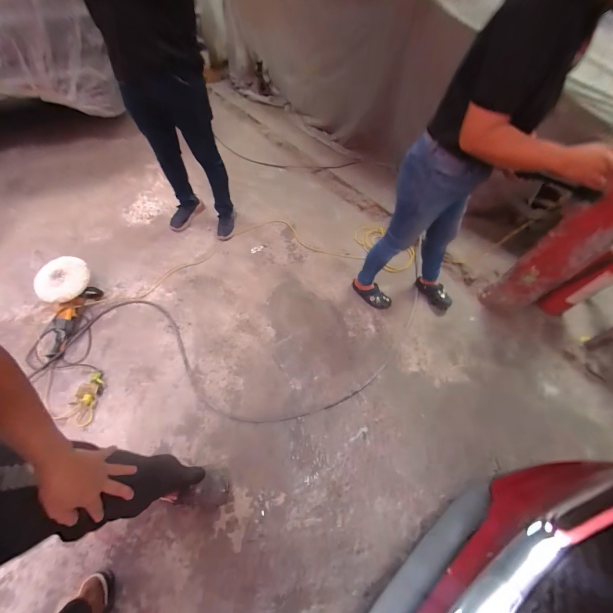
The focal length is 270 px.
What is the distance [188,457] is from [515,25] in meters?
1.670

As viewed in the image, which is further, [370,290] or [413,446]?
[370,290]

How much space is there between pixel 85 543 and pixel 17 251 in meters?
1.573

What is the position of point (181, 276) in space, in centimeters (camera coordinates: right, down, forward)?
(-74.4, -18.0, 159.1)

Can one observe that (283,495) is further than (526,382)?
No

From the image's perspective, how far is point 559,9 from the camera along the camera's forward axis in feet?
1.977

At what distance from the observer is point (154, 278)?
1.565 meters

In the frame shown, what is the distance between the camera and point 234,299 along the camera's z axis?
1.515m

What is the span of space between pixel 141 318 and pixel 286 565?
4.091ft

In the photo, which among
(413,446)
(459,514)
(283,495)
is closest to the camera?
(459,514)

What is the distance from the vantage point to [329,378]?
129.3cm

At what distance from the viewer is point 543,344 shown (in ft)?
4.869

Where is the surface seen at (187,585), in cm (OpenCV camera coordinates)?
(-38.7, 91.0, 87.1)

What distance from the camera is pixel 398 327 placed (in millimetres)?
1497

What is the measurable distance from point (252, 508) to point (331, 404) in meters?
0.494

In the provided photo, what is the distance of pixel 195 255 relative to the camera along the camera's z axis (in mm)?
1670

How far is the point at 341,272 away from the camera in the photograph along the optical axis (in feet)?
5.517

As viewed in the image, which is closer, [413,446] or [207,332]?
[413,446]

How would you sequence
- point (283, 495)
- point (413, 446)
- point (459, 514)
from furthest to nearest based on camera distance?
point (413, 446) > point (283, 495) > point (459, 514)

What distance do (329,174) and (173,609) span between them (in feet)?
8.499

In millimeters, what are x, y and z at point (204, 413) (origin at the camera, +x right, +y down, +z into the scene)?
(-445, 465, 1164)

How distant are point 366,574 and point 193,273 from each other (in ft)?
5.183

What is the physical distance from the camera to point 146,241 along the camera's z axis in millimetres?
1696
